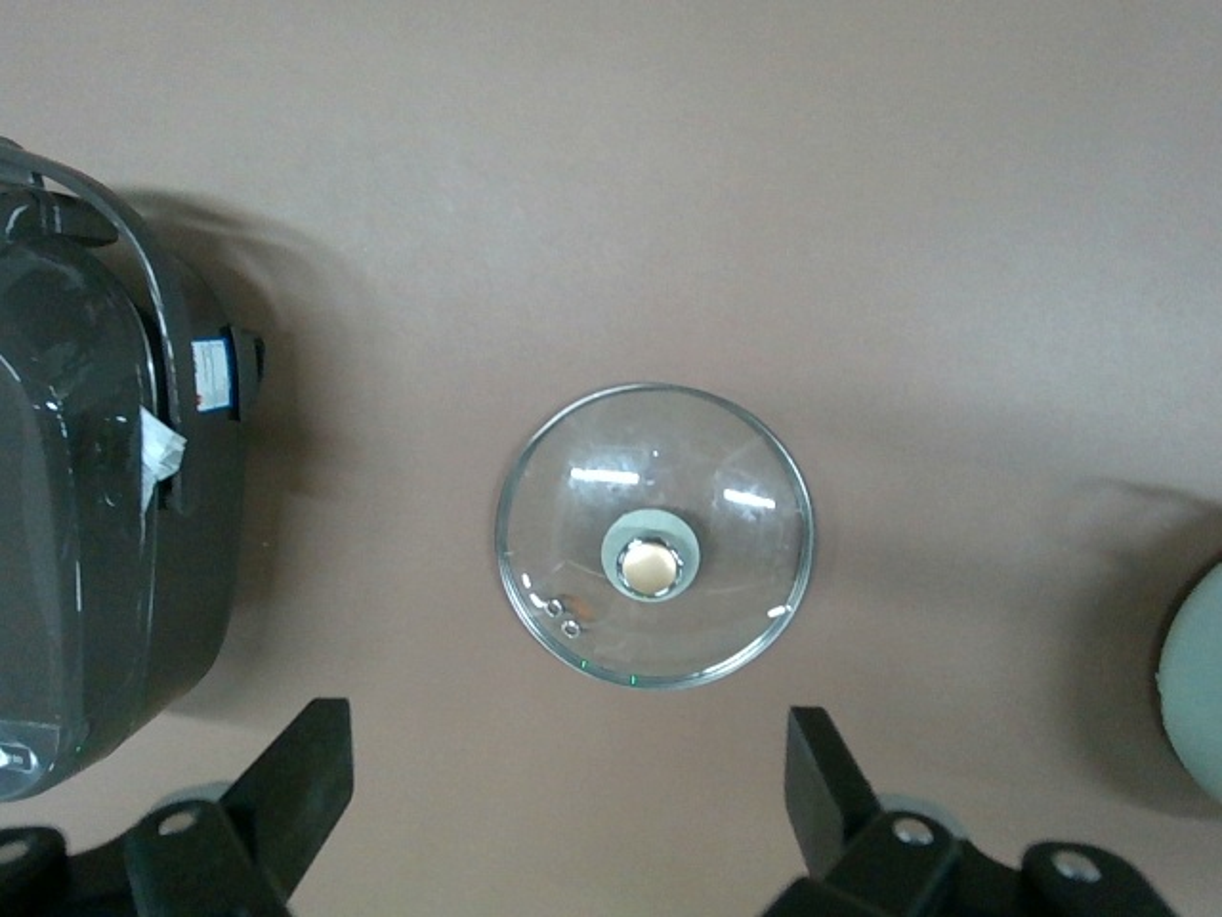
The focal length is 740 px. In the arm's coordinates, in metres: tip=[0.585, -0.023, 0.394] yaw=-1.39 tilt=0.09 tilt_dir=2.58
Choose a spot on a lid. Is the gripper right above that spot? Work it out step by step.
Lid: at (655, 520)
Where the gripper would land: (637, 466)
Offset right in the image ~ 0.014 m
Offset up in the image ~ -0.035 m
Image right, in the arm's axes = (cos(yaw), sin(yaw)) = (cos(-1.39), sin(-1.39)) = (0.180, -0.984)
Image up, in the arm's axes = (-sin(yaw), cos(yaw)) = (0.984, 0.180)
Move = offset right * image right + offset up * image up = 0.014 * (0.180, -0.984) + (-0.035) * (0.984, 0.180) = (-0.032, -0.020) m
New position = tip + move = (0.585, -0.023) + (-0.032, -0.020) = (0.553, -0.043) m
Length of the move = sqrt((-0.032)**2 + (-0.020)**2) = 0.038 m
Lined up (within 0.02 m)? 0.038 >= 0.02, so no
